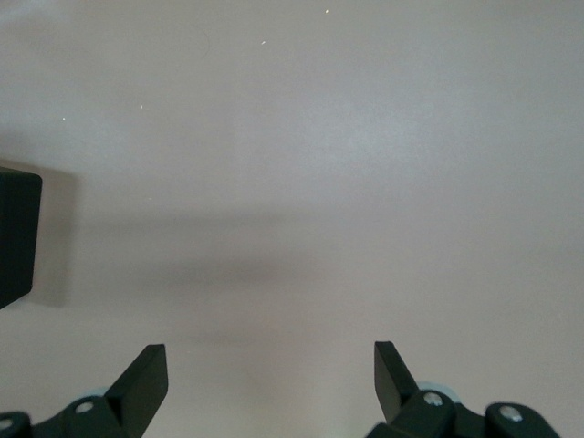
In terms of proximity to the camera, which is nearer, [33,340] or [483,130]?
[483,130]

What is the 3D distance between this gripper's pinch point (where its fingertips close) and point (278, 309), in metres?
0.49

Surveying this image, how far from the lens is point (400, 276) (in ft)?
2.04

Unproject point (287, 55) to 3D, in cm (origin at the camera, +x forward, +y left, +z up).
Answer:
(57.2, 1.0, 26.9)

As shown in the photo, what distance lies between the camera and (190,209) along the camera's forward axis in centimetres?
61.9

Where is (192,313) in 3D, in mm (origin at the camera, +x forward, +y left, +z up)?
(649, 187, -171)

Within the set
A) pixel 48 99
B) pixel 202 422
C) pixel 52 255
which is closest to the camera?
pixel 48 99

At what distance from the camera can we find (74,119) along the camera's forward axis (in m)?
0.60

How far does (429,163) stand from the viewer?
1.936 ft

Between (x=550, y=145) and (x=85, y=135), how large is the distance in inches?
30.91

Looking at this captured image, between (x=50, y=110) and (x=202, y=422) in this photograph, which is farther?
(x=202, y=422)

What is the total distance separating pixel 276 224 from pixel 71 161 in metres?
0.38

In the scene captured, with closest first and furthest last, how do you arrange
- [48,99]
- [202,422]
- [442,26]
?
[442,26] → [48,99] → [202,422]

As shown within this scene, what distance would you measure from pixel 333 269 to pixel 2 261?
53.2 centimetres

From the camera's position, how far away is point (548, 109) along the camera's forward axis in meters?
0.57

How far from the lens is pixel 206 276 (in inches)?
25.09

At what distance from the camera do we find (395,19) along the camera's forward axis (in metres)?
0.56

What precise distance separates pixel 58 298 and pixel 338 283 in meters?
0.52

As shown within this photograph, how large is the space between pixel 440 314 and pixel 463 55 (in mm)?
439

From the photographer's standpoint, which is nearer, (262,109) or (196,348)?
(262,109)

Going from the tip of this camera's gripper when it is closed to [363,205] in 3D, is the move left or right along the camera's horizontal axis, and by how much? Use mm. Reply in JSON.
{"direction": "right", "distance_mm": 129}

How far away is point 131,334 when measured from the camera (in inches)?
26.03

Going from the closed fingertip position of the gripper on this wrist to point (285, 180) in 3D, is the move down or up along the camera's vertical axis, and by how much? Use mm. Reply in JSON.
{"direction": "up", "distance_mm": 128}

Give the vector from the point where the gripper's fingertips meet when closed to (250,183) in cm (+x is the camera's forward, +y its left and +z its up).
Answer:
(44.3, 6.4, 12.3)

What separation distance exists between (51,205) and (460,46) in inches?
29.41

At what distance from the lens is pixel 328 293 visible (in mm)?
632

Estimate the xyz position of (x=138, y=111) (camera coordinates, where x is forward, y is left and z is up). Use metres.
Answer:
(0.595, 0.265, 0.184)
